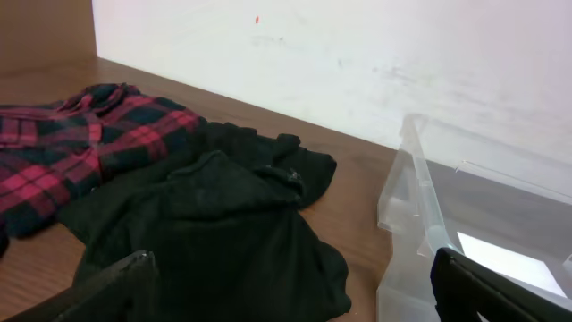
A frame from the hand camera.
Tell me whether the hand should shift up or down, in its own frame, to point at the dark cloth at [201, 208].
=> Down.
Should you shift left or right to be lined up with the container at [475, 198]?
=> Right.
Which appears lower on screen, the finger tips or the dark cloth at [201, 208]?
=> The finger tips.
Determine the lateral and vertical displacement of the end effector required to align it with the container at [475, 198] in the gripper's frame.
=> Right: 27.0 cm / down: 15.7 cm.
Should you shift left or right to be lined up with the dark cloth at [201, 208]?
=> Left.
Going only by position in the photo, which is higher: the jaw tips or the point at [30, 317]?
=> The jaw tips.
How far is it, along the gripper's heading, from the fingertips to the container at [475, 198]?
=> 27.9 cm.
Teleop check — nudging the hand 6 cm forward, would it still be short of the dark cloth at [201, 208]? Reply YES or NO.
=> YES.
